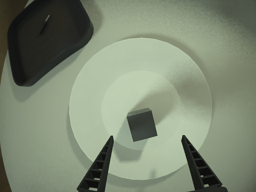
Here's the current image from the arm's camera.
Estimate depth: the block at (141,124). Measure in meters. Roughly is fine.
Answer: Roughly 0.17 m from the viewpoint.
Would you say the plate at (135,88) sits under 0.43 m away from the camera?
Answer: Yes
Could you estimate how far the tray at (50,40) is from the camera, in meters? Roughly is fine.
Answer: Its depth is about 0.23 m.
Depth of the surface at (134,105) from the viewer, in meters? Roughly is fine.
Answer: About 0.22 m from the camera.
What's the range from the camera to the surface at (176,141), in meters? Roughly is fine.
Answer: The surface at (176,141) sits about 0.21 m away.
Can you tell how far the surface at (167,8) is from the camera, in meters? Roughly is fine.
Answer: Maybe 0.22 m.
